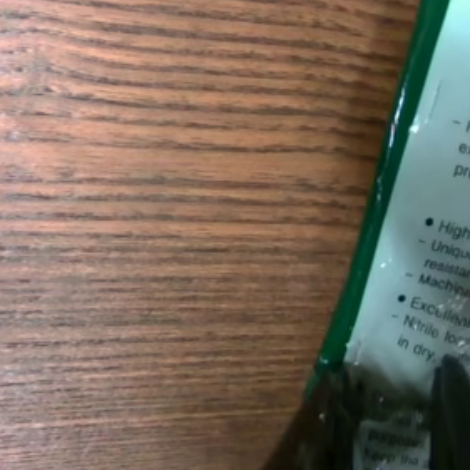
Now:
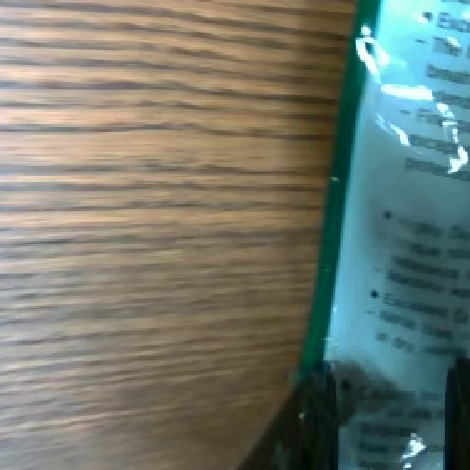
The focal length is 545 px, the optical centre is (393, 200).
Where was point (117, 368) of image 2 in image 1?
[257, 369]
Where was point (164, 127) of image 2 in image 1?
[317, 151]
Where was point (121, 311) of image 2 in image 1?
[265, 317]
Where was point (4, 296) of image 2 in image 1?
[168, 297]
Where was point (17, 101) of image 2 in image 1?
[196, 122]
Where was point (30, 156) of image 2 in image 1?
[202, 172]
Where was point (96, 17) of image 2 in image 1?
[268, 49]
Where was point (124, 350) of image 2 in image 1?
[264, 353]
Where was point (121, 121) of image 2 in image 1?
[281, 143]
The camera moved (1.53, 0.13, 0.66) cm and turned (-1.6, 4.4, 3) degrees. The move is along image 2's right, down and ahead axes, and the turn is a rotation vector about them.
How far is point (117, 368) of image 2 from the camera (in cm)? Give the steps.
Same point in image 1: (257, 369)
Lens distortion: small
With the camera's turn undone = (257, 369) rotated by (1.6, -4.4, -3) degrees = (222, 364)
Shift in x = 222 - 117 = 105 px
Pixels from centre = 222 - 393 = -171 px
Depth = (focal length * move right - pixels from centre * move ahead) / shift = (545 * 1.53 - (-171) * 0.66) / 105 = (833.85 - (-112.86)) / 105 = 946.71 / 105 = 9.0 cm
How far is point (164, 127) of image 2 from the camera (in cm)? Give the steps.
Same point in image 1: (317, 151)
Lens distortion: small
With the camera's turn undone = (317, 151) rotated by (1.6, -4.4, -3) degrees = (271, 140)
Shift in x = 271 - 164 = 107 px
Pixels from centre = 271 - 393 = -122 px
Depth = (focal length * move right - pixels from centre * move ahead) / shift = (545 * 1.53 - (-122) * 0.66) / 107 = (833.85 - (-80.52)) / 107 = 914.37 / 107 = 8.5 cm
